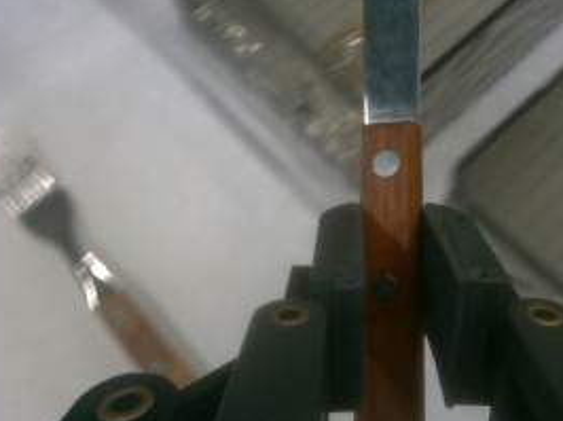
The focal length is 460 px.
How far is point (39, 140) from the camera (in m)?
0.228
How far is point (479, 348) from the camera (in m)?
0.072
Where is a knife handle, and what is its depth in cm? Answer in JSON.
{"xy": [390, 413], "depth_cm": 8.2}
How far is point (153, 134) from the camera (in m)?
0.229
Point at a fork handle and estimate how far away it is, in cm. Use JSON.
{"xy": [109, 301], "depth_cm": 18.9}
